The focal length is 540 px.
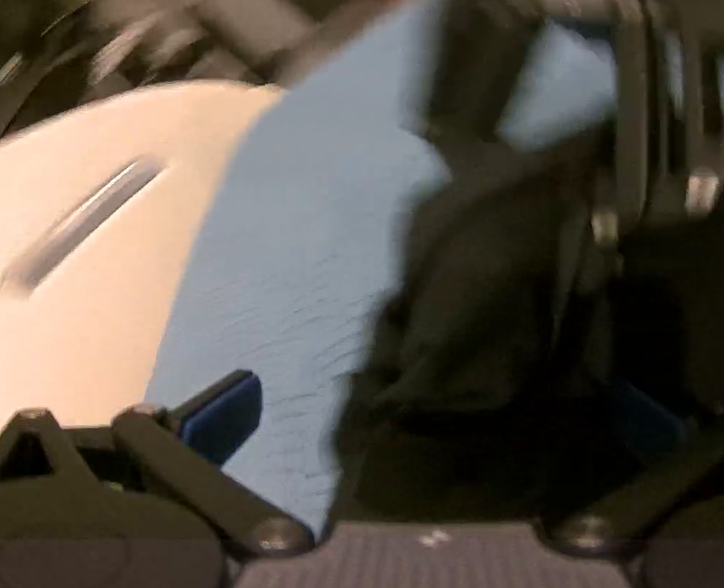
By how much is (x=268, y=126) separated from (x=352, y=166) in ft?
1.214

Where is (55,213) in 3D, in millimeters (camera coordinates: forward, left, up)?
(852, 563, 134)

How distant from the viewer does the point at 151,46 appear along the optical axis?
254.1 cm

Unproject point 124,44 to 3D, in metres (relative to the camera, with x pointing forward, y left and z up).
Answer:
(2.410, 1.301, 1.275)

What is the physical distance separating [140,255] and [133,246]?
22 mm

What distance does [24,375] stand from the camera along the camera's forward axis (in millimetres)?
794

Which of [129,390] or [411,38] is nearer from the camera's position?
[411,38]

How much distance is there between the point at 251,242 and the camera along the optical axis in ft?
2.237

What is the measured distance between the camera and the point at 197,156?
1.062 metres

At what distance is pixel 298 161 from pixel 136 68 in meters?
2.347

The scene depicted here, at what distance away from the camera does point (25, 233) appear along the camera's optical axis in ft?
2.664

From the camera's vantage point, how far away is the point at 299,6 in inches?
101.52

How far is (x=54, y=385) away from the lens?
0.828 metres

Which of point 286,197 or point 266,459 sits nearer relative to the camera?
point 266,459

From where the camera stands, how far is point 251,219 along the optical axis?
0.720 m

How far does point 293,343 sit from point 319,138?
29.6cm

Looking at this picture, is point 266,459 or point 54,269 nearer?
point 266,459

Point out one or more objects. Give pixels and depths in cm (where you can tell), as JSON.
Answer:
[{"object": "light blue bed cover", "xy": [300, 243], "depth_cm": 57.1}, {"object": "black garment", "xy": [659, 293]}]
